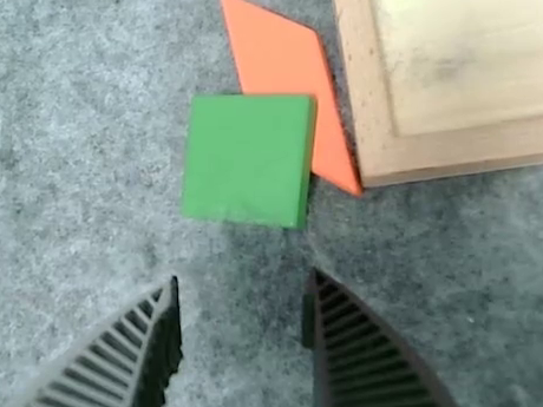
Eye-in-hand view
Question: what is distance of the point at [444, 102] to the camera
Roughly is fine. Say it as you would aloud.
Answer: Fifteen centimetres.

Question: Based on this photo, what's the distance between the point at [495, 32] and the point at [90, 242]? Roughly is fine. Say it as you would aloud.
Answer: Thirteen centimetres.

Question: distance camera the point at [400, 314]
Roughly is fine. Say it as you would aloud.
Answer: Fourteen centimetres.

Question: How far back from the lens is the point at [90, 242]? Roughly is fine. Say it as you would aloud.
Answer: Sixteen centimetres.

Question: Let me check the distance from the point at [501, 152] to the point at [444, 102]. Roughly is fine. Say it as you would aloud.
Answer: Two centimetres.

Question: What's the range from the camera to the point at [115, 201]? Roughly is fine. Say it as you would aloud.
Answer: Sixteen centimetres.

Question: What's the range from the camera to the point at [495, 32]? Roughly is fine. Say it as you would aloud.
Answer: Fifteen centimetres.

